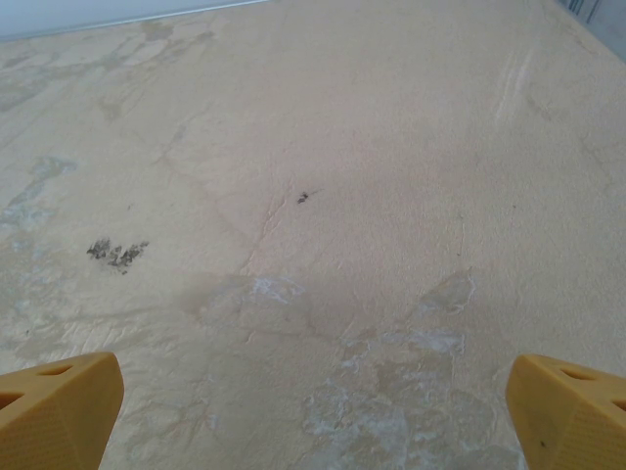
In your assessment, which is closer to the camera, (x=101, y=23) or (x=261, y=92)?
(x=261, y=92)

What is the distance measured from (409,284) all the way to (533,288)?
0.171 feet

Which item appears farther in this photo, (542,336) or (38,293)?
(38,293)

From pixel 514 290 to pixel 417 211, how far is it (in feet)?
0.189

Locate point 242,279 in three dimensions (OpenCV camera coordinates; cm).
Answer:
(-3.2, 2.2, 17.9)

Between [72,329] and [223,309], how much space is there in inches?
2.72

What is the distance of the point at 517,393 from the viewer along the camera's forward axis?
0.090 m

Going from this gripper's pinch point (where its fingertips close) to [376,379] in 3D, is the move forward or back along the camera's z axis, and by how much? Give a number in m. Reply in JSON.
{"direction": "forward", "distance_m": 0.053}

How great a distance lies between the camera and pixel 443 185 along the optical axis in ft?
0.663

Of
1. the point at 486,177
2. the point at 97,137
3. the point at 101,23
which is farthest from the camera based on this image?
the point at 101,23

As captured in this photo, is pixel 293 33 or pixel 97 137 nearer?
pixel 97 137

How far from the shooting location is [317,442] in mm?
136

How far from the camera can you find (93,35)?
34.8 cm

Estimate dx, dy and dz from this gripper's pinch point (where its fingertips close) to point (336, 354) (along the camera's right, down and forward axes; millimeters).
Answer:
(10, 15, 60)

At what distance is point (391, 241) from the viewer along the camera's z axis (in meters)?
0.184

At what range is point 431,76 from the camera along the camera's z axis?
260 mm

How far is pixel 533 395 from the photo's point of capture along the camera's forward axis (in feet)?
0.274

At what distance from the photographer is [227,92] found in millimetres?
271

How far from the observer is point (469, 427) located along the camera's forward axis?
0.134 meters

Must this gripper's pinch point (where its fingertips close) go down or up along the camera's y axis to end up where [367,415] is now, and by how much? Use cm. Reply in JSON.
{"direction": "down", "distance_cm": 3.3}

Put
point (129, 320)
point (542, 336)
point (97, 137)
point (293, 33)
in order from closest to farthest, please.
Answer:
1. point (542, 336)
2. point (129, 320)
3. point (97, 137)
4. point (293, 33)

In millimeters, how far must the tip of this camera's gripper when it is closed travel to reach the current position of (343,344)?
65

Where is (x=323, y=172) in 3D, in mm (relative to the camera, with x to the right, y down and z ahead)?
(7, -33, 216)

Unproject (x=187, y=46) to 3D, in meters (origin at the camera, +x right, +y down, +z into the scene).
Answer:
(-0.102, -0.154, 0.317)

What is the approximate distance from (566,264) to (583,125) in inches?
3.98

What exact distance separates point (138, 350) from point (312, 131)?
6.04 inches

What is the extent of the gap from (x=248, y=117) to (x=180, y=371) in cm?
16.3
